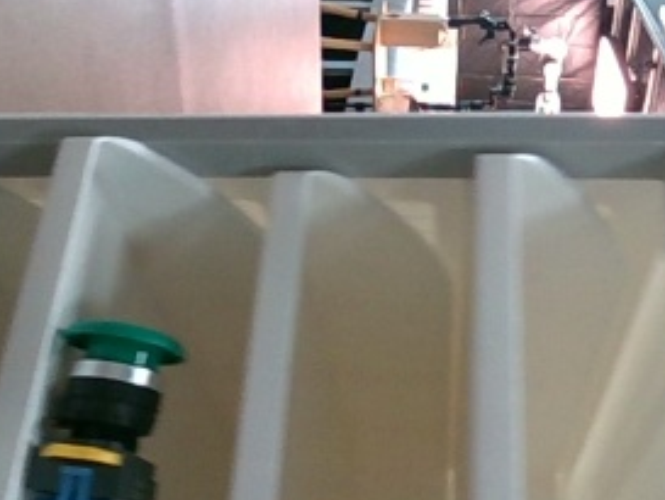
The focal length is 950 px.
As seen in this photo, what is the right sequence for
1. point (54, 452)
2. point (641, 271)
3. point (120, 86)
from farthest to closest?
point (120, 86)
point (641, 271)
point (54, 452)

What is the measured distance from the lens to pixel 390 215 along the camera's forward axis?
0.34m

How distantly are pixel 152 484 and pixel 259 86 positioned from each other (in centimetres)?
80.0

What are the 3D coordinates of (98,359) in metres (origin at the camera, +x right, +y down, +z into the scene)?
(-0.071, 0.034, 0.290)

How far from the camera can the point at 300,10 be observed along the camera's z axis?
4.319 ft

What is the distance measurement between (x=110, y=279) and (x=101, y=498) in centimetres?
8.0

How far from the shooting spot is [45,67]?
0.49 metres

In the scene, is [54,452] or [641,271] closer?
[54,452]

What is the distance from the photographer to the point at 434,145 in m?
0.31

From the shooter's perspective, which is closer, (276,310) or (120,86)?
(276,310)

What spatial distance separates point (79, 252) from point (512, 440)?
145 mm

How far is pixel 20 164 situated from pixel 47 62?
0.17m

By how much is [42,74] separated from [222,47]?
40.1cm

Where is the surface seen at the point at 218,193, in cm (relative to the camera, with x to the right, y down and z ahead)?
(-4.0, -2.0, 33.6)

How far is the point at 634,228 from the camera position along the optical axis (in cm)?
32.5

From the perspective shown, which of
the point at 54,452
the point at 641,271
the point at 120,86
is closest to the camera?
the point at 54,452

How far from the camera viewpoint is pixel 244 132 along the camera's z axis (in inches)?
12.61

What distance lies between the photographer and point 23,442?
25.9 centimetres

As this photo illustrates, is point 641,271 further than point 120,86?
No

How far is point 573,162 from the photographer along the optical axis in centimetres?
31.4

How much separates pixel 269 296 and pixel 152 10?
1.391ft

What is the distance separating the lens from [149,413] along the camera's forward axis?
292 millimetres

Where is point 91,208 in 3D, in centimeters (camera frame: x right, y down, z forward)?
(-7.7, -1.3, 30.6)
